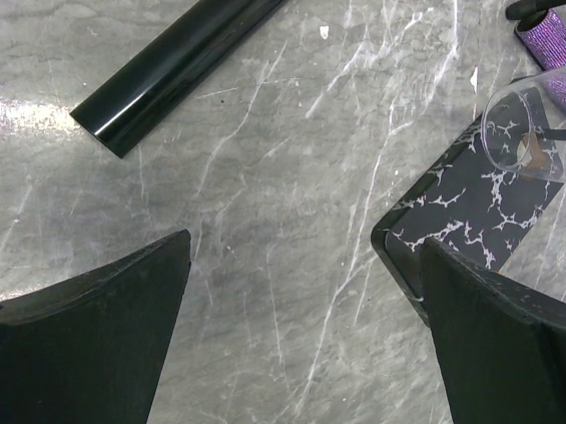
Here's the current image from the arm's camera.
Input: In this wrist camera shot, should the purple glittery stick located at 551,43 be moved to the right or to the left to line up with the gripper?
Output: left
Input: If the camera-carrying gripper advances 0.1 metres, do the fingertips stop short of the point even with the purple glittery stick located at 551,43?
Output: Yes
